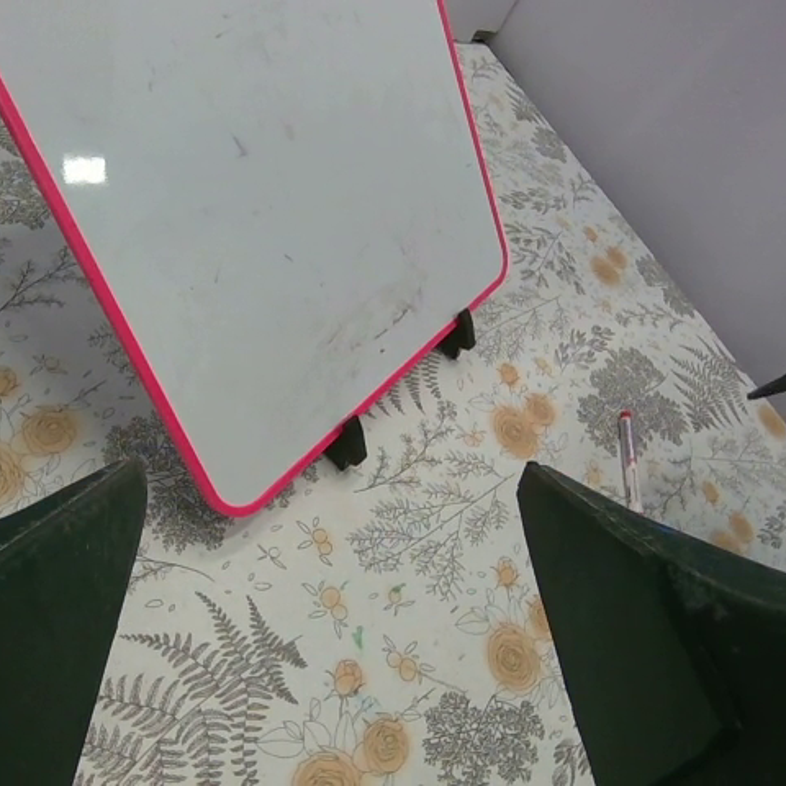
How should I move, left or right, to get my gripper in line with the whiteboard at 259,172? Left
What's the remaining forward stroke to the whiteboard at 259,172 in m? Approximately 0.236 meters
